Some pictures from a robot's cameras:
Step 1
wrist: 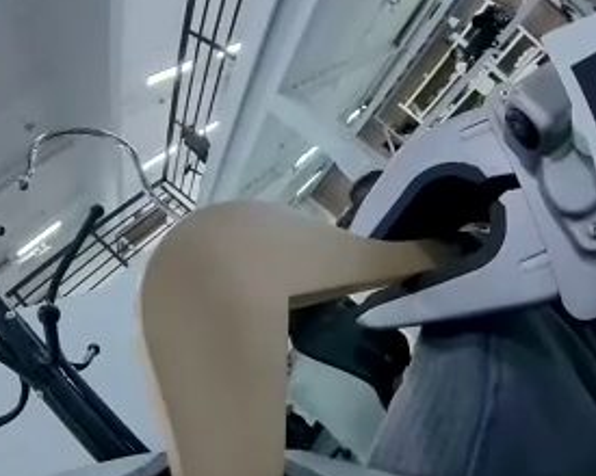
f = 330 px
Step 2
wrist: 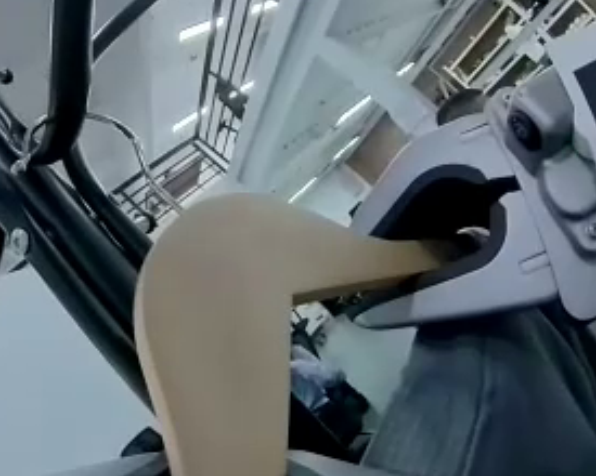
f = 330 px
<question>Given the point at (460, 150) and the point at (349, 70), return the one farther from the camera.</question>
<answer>The point at (349, 70)</answer>
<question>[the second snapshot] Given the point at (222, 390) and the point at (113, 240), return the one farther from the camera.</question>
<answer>The point at (113, 240)</answer>
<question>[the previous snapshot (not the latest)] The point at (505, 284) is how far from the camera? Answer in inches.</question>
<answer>About 5.1 inches</answer>
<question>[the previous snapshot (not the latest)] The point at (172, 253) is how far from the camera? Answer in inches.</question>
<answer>About 3.7 inches</answer>
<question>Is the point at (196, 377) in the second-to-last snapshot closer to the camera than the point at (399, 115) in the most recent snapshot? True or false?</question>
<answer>True</answer>
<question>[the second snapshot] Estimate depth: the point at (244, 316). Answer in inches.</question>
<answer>About 3.7 inches</answer>
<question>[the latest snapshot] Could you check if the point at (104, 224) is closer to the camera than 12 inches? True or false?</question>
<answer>True</answer>
